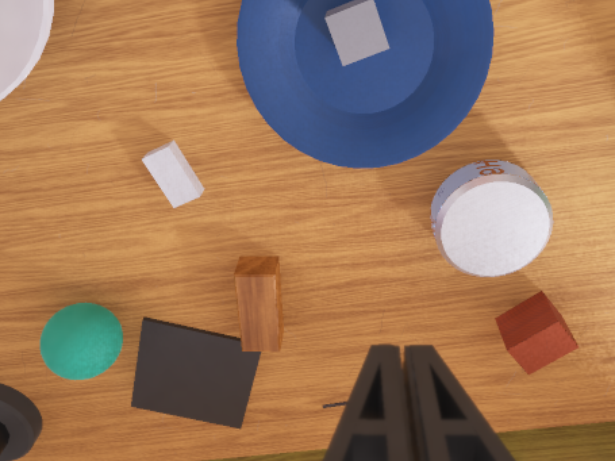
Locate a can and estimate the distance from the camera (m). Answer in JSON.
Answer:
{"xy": [491, 218], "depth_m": 0.391}

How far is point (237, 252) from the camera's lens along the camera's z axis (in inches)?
18.10

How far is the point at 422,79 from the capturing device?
0.378 m

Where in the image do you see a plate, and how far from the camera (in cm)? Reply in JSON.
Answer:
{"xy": [415, 18], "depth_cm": 36.0}

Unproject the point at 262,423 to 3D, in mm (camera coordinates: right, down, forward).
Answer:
(-42, 187, 551)

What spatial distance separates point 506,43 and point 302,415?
377 mm

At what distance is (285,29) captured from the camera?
0.367 metres

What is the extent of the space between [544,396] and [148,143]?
0.413 meters

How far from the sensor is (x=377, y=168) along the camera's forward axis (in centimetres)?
41.6

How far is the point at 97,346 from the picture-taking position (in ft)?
1.479

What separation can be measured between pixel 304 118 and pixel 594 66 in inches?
7.94

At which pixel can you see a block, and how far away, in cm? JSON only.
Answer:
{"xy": [173, 173], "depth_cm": 41.5}

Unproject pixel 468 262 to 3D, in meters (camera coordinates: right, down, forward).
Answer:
(0.120, 0.024, 0.409)

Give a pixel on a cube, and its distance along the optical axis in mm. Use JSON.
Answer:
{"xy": [357, 30], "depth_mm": 337}

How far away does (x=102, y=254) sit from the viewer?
1.541 ft

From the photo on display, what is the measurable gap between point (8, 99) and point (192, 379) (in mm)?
278

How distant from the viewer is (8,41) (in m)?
0.379

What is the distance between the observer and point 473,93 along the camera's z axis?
0.367 m
